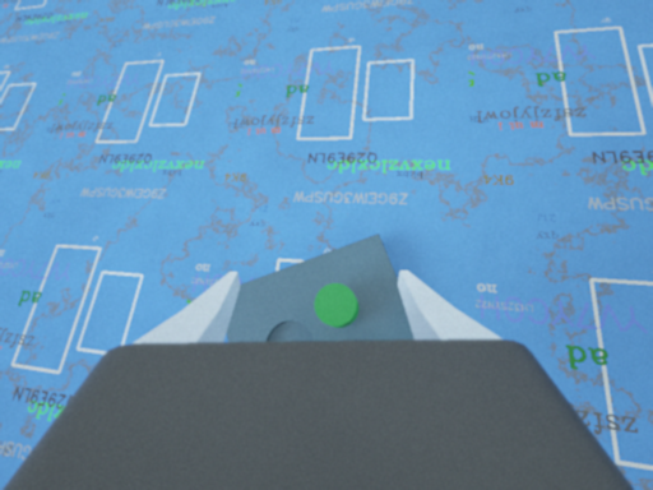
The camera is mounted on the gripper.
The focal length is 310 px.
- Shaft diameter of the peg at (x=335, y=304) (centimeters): 2.2 cm
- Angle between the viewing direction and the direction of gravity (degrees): 20 degrees
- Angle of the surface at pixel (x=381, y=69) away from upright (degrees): 90 degrees
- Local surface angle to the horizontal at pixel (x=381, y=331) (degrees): 0 degrees
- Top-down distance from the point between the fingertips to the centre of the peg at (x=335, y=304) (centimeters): 0.7 cm
